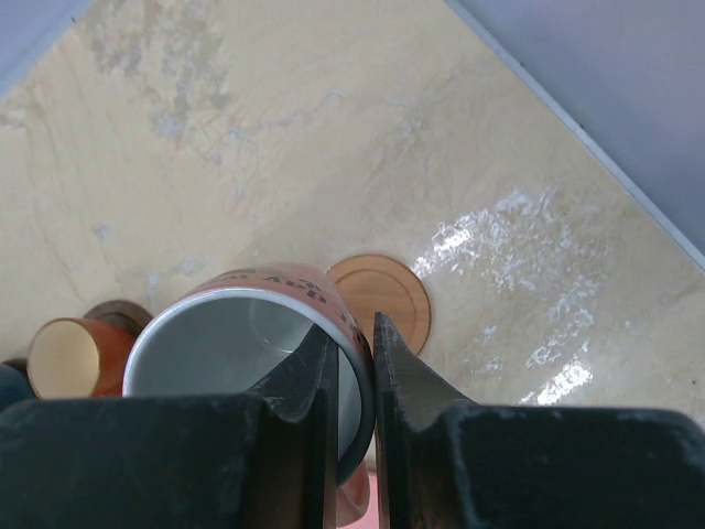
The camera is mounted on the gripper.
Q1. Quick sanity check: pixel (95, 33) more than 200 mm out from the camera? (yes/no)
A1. yes

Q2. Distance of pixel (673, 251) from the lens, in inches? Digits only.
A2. 11.2

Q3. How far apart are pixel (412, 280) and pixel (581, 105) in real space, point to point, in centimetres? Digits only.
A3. 17.2

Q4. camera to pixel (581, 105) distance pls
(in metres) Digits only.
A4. 0.304

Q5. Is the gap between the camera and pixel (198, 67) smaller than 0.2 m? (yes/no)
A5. no

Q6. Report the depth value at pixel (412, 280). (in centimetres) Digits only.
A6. 31.1

